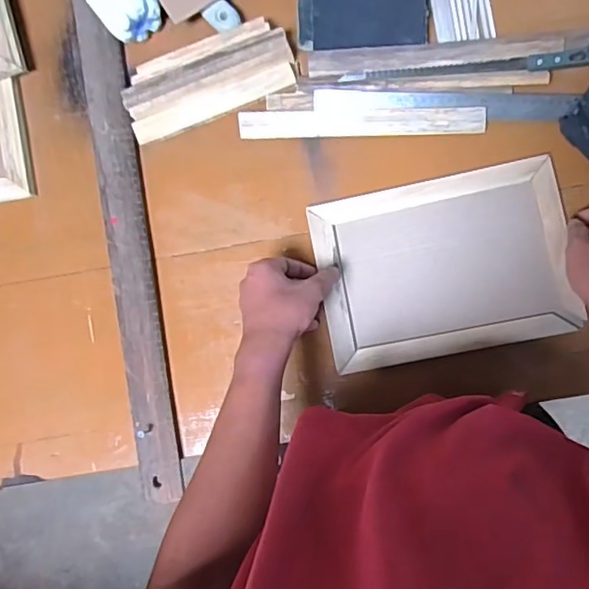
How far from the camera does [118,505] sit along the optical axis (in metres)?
1.502

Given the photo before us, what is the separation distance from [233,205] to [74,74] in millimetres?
255

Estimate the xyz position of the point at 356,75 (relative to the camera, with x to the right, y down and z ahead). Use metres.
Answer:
(0.079, -0.251, 0.653)

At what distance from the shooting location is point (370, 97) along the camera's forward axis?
2.146ft

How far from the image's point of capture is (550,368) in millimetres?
596

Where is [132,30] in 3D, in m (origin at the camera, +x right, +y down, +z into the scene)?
(-0.180, -0.303, 0.706)

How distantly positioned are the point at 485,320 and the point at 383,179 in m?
0.213

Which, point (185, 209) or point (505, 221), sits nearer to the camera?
point (505, 221)

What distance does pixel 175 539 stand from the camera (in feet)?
1.341

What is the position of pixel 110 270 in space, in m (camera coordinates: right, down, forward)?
(-0.214, -0.024, 0.697)

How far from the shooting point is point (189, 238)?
70.0 centimetres

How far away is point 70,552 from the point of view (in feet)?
4.999

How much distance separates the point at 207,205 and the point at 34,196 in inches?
8.70

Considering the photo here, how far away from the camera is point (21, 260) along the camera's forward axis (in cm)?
73.5

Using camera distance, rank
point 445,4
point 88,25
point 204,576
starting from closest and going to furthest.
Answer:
point 204,576
point 445,4
point 88,25

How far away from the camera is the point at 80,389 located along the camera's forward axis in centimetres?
70.9

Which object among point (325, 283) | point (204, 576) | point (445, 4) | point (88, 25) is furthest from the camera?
point (88, 25)

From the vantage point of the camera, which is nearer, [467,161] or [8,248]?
[467,161]

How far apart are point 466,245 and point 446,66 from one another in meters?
0.204

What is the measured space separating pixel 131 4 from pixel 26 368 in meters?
0.448

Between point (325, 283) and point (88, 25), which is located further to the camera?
point (88, 25)

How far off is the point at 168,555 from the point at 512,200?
1.696 feet

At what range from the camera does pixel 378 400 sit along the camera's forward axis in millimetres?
623
